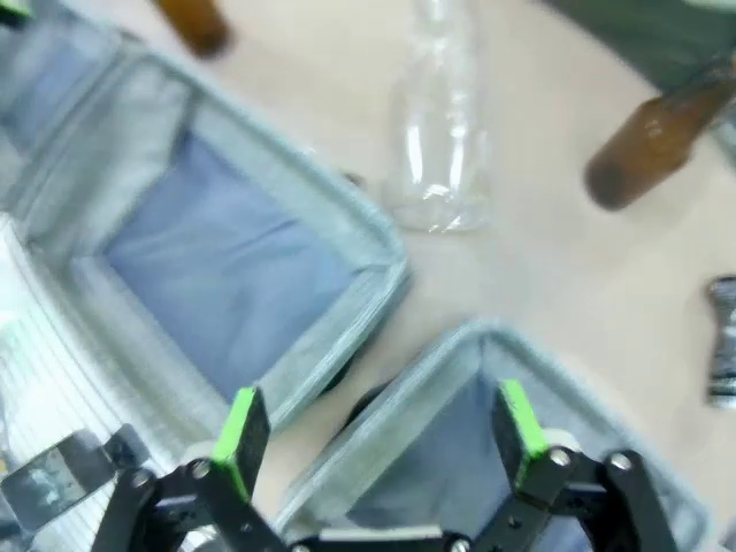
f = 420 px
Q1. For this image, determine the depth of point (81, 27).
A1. roughly 32.4 cm

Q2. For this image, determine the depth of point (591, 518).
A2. roughly 9.7 cm

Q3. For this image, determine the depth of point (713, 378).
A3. roughly 29.8 cm

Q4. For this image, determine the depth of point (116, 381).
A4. roughly 27.3 cm

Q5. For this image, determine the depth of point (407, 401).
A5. roughly 31.9 cm

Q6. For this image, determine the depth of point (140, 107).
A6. roughly 31.9 cm

